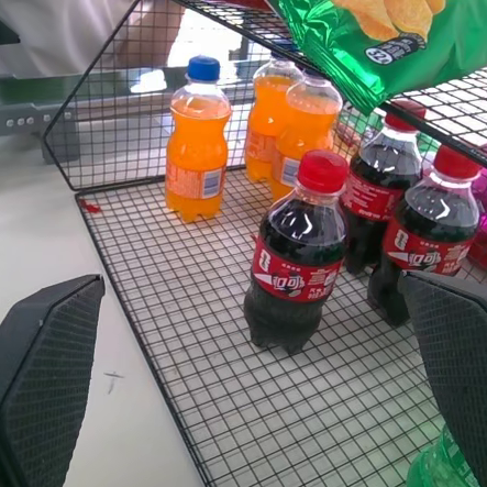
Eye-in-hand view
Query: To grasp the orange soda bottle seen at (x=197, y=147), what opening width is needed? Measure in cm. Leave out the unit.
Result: 5.3
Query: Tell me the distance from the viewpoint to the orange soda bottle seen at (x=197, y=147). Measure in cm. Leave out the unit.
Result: 40.7
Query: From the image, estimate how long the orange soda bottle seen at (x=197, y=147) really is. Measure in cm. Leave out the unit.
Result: 16.0
